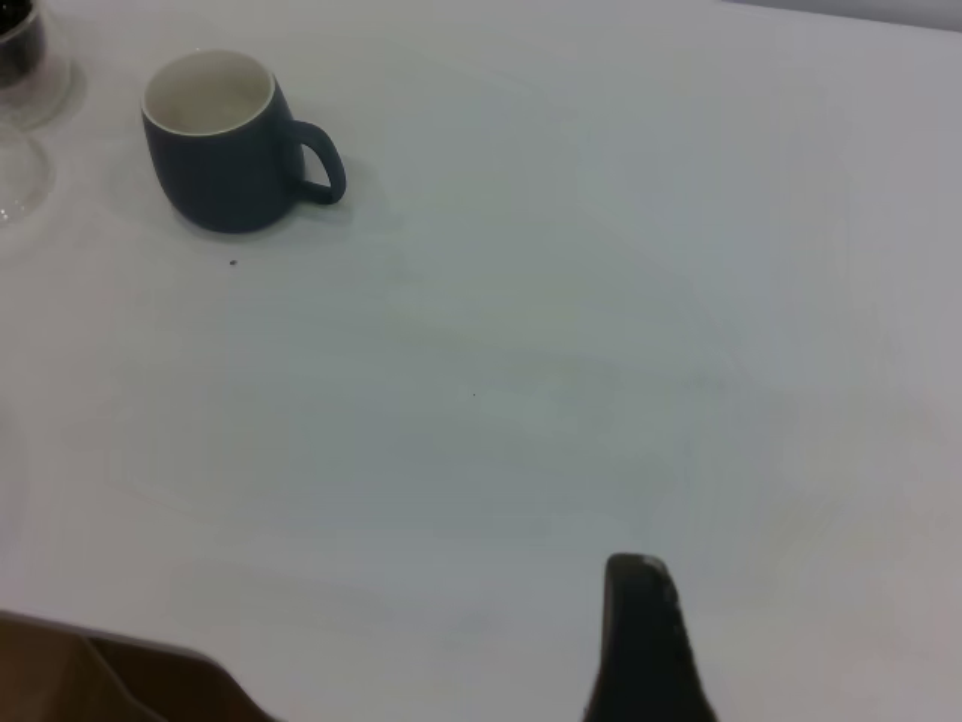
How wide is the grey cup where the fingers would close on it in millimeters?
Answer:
92
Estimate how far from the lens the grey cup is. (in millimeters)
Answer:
538
